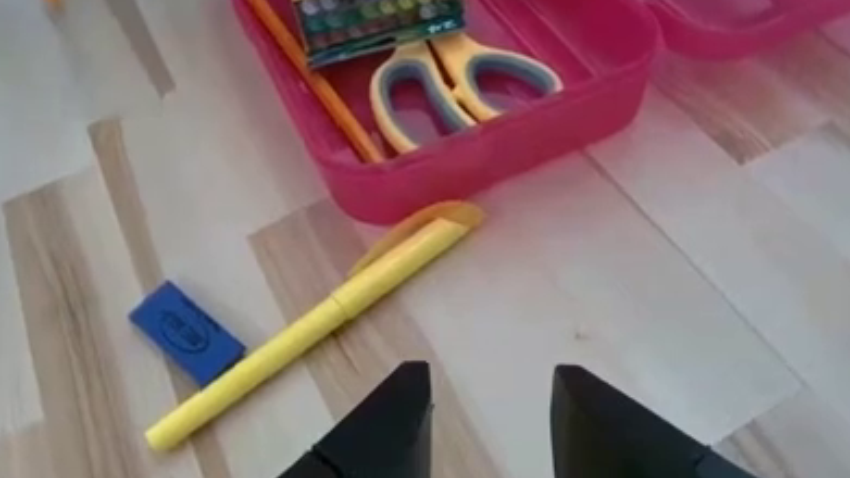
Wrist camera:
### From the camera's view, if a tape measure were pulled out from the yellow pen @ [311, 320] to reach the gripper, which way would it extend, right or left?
right

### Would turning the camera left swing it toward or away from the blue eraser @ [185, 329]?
toward

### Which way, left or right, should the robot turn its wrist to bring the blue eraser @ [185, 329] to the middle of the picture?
left

